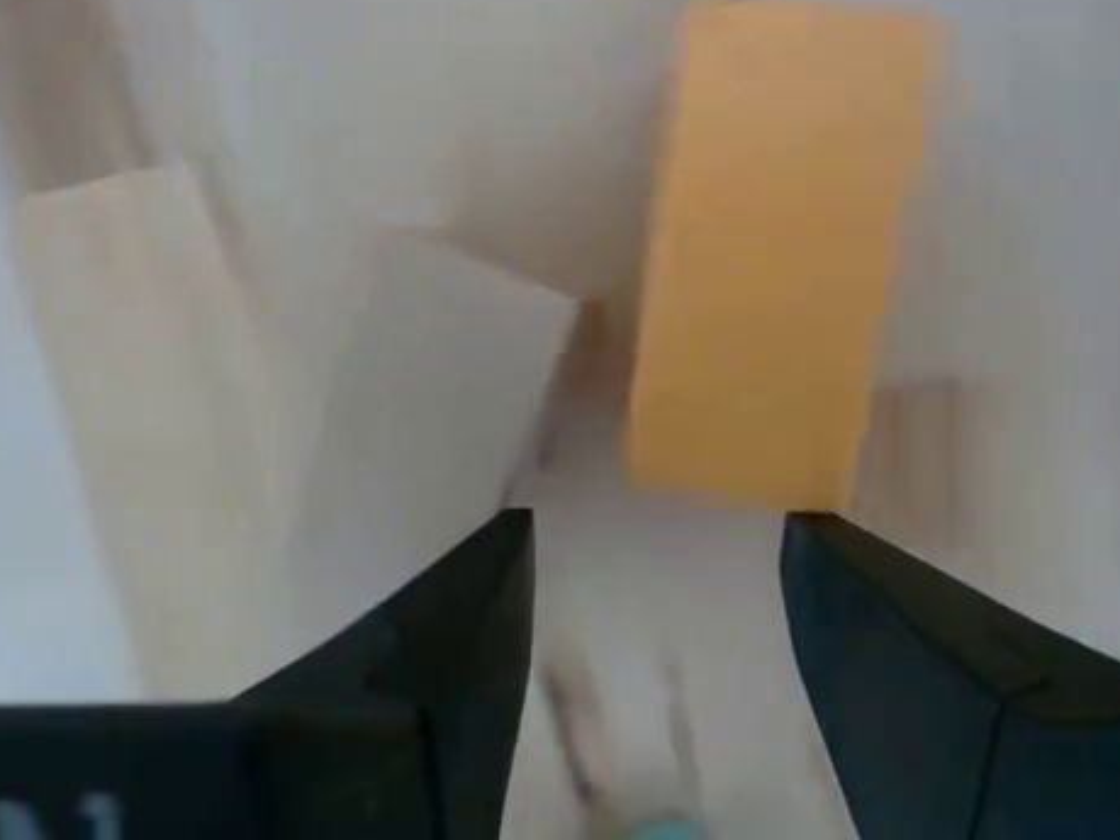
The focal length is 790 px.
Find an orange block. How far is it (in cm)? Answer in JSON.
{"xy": [782, 281], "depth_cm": 9.7}
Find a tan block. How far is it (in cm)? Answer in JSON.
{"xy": [159, 402], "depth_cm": 14.1}
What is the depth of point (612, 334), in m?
0.131
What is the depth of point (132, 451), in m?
0.143
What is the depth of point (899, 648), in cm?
7.2
